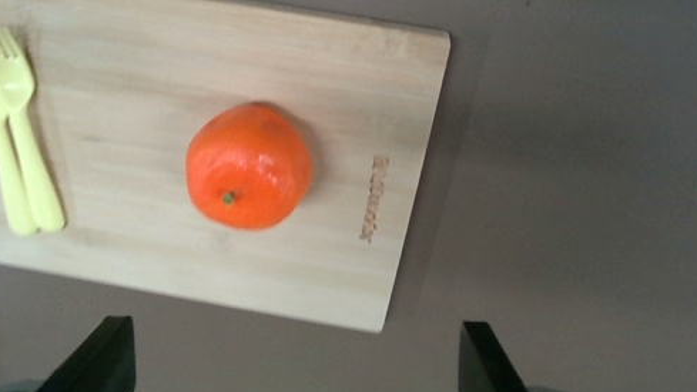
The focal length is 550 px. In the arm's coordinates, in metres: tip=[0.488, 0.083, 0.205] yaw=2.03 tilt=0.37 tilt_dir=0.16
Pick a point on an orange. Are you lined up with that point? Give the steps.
Orange: pixel (247, 158)
Going straight down, the gripper lands at: (349, 105)
Gap right in the picture ≈ -0.054 m
Gap up in the picture ≈ -0.012 m
Picture right, in the arm's axes = (cos(yaw), sin(yaw)) = (cos(2.03), sin(2.03)) = (-0.443, 0.896)
Picture up, in the arm's axes = (-sin(yaw), cos(yaw)) = (-0.896, -0.443)
Move = gap right × picture right + gap up × picture up = -0.054 × (-0.443, 0.896) + (-0.012) × (-0.896, -0.443) = (0.035, -0.043) m
Goal = tip + move = (0.488, 0.083) + (0.035, -0.043) = (0.523, 0.040) m
Length of the move = √(0.035² + (-0.043)²) = 0.055 m
Lined up (within 0.02 m)? 0.055 ≥ 0.02, so no
